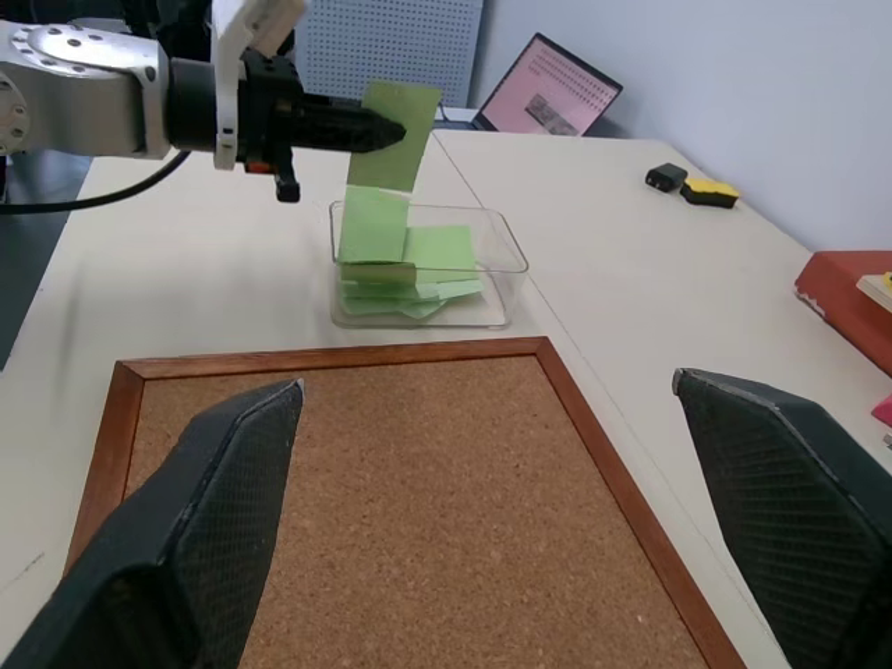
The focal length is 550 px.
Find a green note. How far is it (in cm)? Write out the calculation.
Location: (372, 226)
Endpoints: (342, 223), (406, 230)
Apparent size = √((406 - 342)² + (230 - 223)²) = 64 px
True size ≈ 5.0 cm
Distance = focal length × true size / apparent size = 550 × 5.0 / 64 = 43.0 cm
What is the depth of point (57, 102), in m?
0.267
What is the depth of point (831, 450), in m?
0.067
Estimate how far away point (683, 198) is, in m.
0.730
